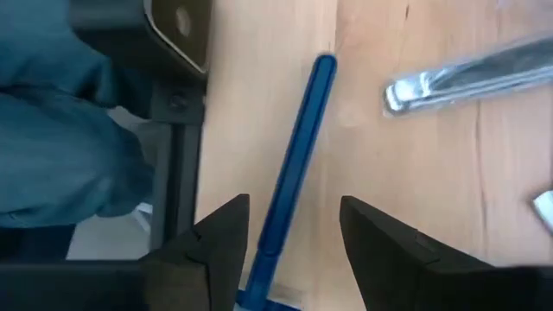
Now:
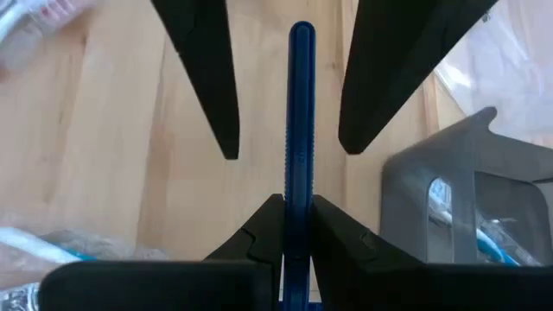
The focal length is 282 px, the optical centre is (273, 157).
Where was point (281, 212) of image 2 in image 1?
on the gripper
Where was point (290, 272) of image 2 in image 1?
moved
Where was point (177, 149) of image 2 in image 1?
out of view
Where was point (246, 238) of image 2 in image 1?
on the gripper
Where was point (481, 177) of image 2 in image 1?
out of view
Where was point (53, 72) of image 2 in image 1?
out of view
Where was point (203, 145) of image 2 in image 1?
out of view
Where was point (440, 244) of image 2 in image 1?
out of view
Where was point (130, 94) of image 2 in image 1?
out of view
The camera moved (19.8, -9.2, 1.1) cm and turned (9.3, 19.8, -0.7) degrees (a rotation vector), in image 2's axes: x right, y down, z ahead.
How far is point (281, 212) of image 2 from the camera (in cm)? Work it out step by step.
In image 1: it moves with the camera, so can't triangulate
Depth by eye ≈ 8.7 cm
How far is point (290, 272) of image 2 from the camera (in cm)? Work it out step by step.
In image 1: it moved, so can't triangulate
Depth by eye ≈ 9.1 cm
